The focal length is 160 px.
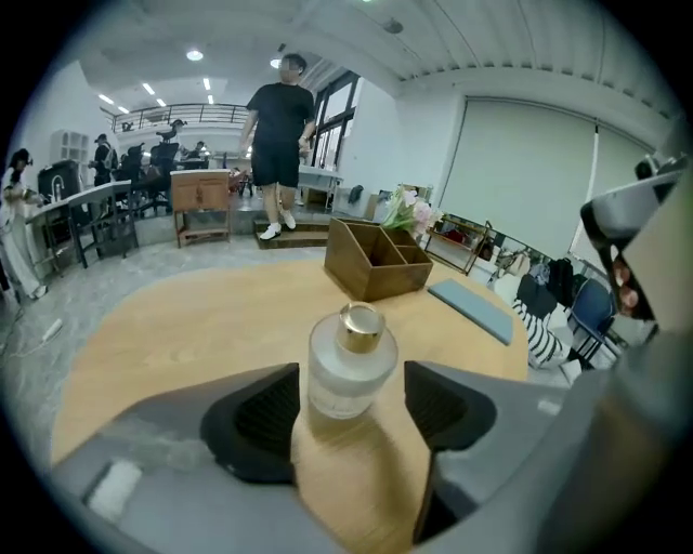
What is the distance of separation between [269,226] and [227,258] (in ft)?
1.699

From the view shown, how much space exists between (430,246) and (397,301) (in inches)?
77.69

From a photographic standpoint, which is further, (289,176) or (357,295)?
(289,176)

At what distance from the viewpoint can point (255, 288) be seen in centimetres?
25.1

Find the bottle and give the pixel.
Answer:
(350, 366)

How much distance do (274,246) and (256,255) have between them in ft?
0.778

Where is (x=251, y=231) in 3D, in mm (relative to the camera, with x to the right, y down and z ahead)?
(-1226, -612, 1815)

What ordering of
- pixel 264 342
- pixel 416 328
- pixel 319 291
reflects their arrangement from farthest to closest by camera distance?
pixel 319 291 > pixel 416 328 > pixel 264 342

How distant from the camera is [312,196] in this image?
3261mm

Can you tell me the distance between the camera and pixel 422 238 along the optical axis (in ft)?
6.618

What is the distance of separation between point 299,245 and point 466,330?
5.458ft

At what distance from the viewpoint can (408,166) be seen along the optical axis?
75.88 inches

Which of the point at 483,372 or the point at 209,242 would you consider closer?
the point at 483,372

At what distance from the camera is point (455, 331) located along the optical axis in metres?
0.251

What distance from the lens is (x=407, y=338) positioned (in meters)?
0.221

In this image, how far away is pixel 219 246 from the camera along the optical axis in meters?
1.361

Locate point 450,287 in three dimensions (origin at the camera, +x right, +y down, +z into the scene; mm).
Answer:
(264, 19, 390)

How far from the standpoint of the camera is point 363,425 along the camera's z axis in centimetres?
11.5
